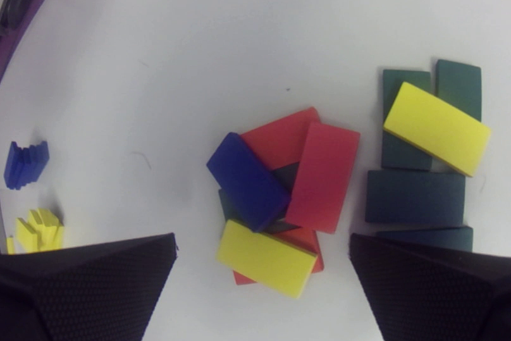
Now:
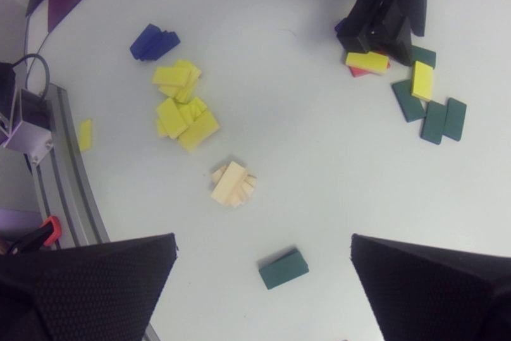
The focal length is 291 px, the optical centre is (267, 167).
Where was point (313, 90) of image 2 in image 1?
[175, 293]
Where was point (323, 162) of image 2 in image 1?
out of view
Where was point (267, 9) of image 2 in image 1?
[119, 103]
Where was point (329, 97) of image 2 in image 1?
[198, 311]
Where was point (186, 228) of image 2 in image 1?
out of view
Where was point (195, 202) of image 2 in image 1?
out of view
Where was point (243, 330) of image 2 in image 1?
out of view
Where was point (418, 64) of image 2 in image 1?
hidden
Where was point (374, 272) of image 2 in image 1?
on the gripper
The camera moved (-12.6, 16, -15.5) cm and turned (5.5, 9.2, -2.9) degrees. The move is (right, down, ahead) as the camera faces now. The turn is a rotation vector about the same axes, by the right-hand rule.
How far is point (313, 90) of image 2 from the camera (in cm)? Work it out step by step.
Match in image 1: (175, 293)
Lens distortion: too large to triangulate
Estimated depth ≈ 28.6 cm
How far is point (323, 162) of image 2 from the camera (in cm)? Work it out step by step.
Match in image 1: out of view, so can't triangulate
Estimated depth ≈ 27.1 cm
